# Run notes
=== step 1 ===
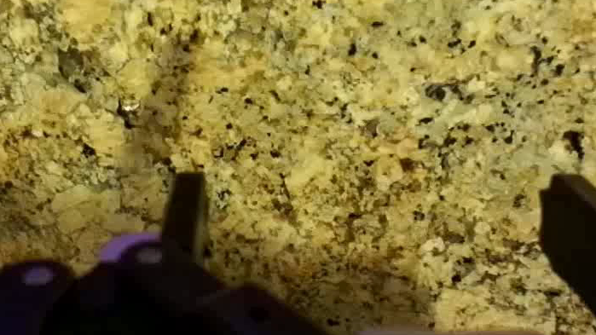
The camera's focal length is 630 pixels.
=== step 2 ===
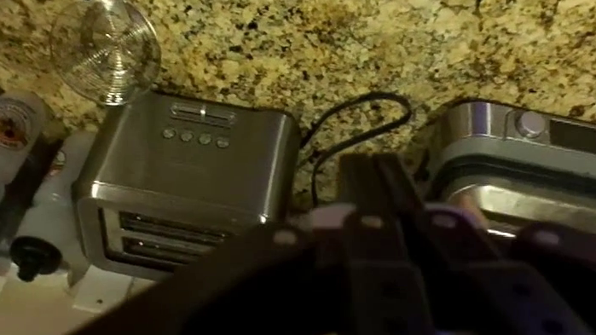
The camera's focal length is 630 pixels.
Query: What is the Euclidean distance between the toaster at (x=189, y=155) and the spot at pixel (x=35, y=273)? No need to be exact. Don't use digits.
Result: Twenty-six centimetres.
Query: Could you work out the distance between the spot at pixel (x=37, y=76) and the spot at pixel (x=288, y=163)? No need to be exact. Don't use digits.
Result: Thirty-eight centimetres.
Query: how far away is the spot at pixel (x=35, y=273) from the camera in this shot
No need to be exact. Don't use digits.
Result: Eighty-one centimetres.
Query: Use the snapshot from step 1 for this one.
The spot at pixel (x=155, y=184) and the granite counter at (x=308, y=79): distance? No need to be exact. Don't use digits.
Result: Fifteen centimetres.
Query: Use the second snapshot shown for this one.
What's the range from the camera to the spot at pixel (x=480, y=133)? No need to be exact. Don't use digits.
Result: Seventy-eight centimetres.
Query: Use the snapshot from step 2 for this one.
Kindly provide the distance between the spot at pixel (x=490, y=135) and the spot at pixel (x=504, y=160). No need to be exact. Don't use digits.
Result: Three centimetres.
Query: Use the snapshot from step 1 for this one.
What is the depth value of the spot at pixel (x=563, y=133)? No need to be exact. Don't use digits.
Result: Forty-four centimetres.
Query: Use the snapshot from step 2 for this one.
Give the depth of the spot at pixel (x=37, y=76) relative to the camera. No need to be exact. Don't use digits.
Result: Eighty-seven centimetres.
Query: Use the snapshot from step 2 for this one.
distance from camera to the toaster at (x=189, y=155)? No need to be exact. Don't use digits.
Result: Seventy-eight centimetres.
